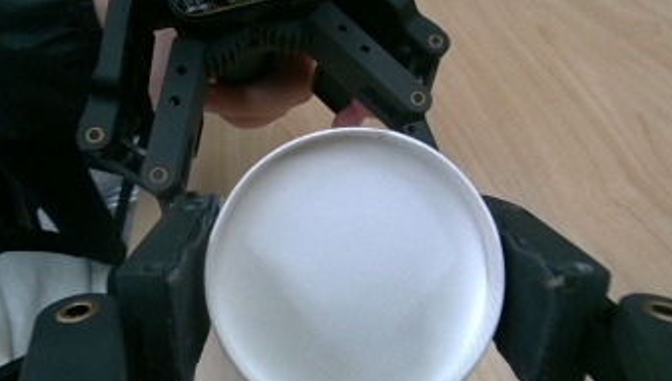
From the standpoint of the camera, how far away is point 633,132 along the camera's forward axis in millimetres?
270

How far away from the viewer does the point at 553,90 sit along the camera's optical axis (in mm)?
310

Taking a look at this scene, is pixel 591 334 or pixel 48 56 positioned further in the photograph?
pixel 48 56

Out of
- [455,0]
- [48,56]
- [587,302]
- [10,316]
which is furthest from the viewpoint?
[455,0]

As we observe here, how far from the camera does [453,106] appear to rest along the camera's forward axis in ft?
1.060

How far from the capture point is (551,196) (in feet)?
0.836

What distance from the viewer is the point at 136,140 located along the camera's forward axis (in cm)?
13.3

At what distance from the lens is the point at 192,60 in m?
0.132

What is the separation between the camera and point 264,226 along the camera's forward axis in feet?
0.260

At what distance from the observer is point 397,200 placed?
80mm

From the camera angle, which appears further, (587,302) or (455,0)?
(455,0)

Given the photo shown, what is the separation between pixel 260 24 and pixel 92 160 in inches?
2.71

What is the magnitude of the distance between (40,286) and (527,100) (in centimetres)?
38.1

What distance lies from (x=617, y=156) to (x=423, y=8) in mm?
233

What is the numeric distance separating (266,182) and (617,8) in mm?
380

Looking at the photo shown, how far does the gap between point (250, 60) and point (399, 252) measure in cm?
12.3

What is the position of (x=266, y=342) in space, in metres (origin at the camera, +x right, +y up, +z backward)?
(-0.012, -0.027, -0.076)

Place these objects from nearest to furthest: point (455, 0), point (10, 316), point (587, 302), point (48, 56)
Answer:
point (587, 302)
point (48, 56)
point (10, 316)
point (455, 0)

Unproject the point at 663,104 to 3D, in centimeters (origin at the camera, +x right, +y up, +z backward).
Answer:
(19.9, 5.2, -27.9)

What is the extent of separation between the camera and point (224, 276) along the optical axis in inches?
3.05

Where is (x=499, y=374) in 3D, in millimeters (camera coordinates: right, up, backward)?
(74, -84, -200)

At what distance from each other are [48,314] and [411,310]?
59 mm

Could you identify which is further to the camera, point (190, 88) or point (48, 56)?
point (48, 56)
